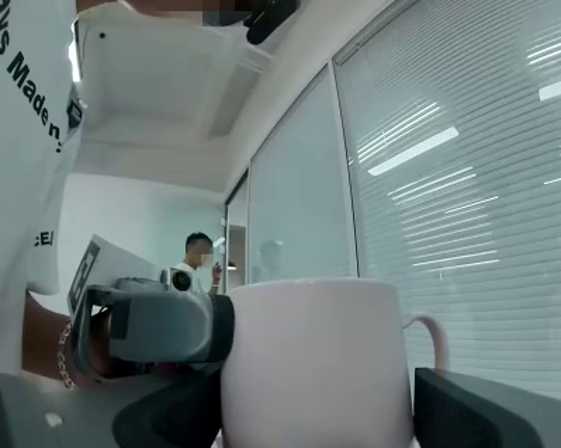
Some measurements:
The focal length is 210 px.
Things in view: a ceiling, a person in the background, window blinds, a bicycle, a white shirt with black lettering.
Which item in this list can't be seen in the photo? The bicycle
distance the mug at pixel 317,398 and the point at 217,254 Roughly 2669mm in a straight line.
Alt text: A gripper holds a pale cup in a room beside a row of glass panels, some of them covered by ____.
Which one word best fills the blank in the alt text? Blinds
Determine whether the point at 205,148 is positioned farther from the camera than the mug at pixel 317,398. yes
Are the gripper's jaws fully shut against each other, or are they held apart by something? They are held apart by a pale mug between them.
